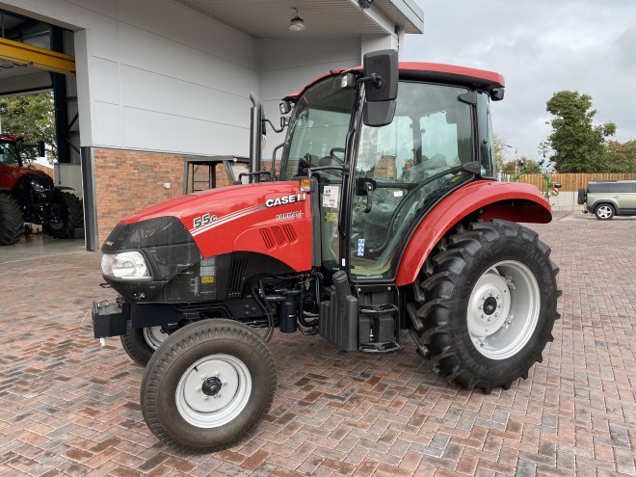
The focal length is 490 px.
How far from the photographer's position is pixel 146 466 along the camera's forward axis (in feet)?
8.52

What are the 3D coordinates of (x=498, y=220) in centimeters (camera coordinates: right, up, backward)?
(136, 14, -364)

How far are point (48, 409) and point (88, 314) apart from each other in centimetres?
250

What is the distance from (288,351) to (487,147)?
7.81 feet

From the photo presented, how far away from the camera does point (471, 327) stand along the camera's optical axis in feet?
11.7

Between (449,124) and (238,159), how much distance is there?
6.87 m

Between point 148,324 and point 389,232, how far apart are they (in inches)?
68.1

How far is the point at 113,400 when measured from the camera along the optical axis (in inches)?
133

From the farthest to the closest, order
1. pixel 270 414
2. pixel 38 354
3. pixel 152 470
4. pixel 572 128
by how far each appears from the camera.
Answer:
1. pixel 572 128
2. pixel 38 354
3. pixel 270 414
4. pixel 152 470

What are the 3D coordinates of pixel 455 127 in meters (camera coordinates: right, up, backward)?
(1.02, 0.82, -3.60)

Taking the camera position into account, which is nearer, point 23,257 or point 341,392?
point 341,392

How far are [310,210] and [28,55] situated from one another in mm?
9327

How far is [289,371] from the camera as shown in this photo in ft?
12.6

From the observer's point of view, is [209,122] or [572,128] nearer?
[209,122]

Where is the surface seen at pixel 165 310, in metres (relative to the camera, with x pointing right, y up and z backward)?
(-0.96, -0.46, -3.06)

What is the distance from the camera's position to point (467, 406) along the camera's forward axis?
3.25m

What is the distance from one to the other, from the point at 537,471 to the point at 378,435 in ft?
2.84

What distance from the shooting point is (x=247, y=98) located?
46.4 feet

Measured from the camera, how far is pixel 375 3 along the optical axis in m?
11.9

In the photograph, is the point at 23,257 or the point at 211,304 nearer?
the point at 211,304

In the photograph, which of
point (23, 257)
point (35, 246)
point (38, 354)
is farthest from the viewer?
point (35, 246)

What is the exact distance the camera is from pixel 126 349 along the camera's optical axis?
3.66 metres

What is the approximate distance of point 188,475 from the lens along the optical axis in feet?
8.27
